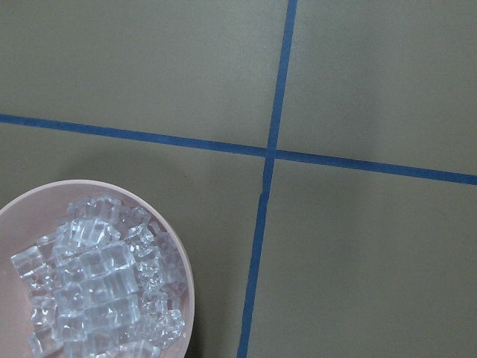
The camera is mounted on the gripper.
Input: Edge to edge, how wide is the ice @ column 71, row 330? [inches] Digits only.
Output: 1
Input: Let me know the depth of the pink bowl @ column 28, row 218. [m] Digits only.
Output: 0.32
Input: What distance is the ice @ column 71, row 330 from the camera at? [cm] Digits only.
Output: 32
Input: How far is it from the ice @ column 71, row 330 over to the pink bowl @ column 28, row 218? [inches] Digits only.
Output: 4
